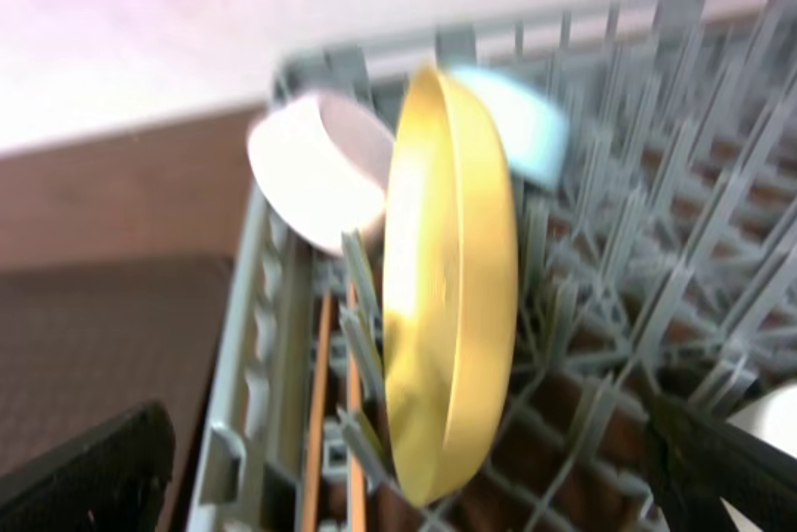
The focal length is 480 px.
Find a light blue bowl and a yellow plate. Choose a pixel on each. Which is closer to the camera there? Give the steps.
Light blue bowl: at (530, 120), depth: about 29.5 cm
Yellow plate: at (436, 274), depth: about 26.6 cm
Depths: 26.6 < 29.5
Closer to the camera: yellow plate
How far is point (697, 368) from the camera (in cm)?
26.8
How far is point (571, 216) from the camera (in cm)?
35.4
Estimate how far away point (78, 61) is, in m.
0.498
